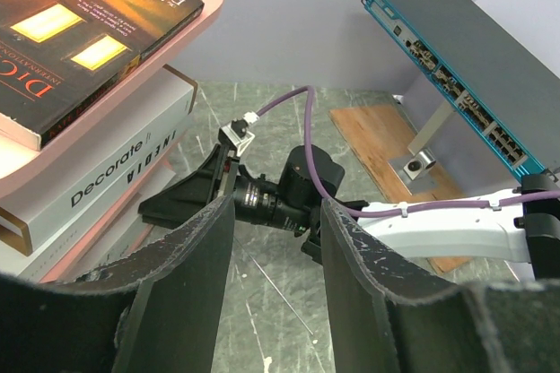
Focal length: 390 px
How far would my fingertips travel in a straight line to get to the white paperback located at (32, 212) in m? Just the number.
0.207

